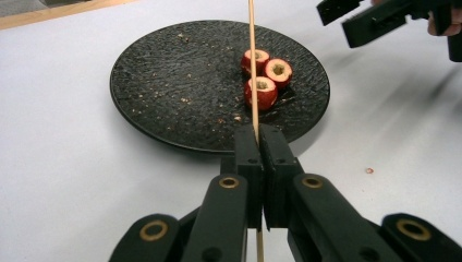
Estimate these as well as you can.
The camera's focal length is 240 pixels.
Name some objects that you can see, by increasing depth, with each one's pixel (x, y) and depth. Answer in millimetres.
1. red hawthorn fruit: [267, 92]; 203 mm
2. black plate: [181, 85]; 229 mm
3. red hawthorn fruit: [278, 70]; 235 mm
4. red hawthorn fruit: [262, 57]; 244 mm

